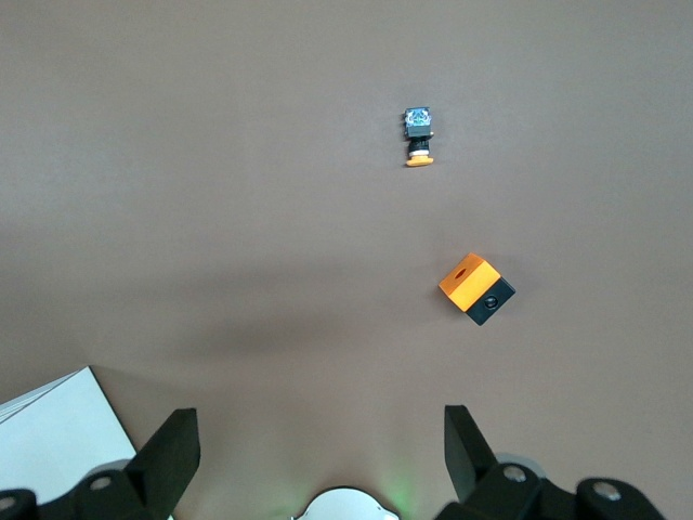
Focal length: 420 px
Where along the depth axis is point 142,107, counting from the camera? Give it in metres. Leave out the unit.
0.616
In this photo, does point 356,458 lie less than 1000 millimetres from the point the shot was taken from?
Yep
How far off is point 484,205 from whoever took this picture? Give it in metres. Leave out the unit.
0.630
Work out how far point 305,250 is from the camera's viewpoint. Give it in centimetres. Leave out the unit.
64.7
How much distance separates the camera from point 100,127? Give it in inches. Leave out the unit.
24.5
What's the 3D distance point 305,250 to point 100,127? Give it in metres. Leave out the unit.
0.359
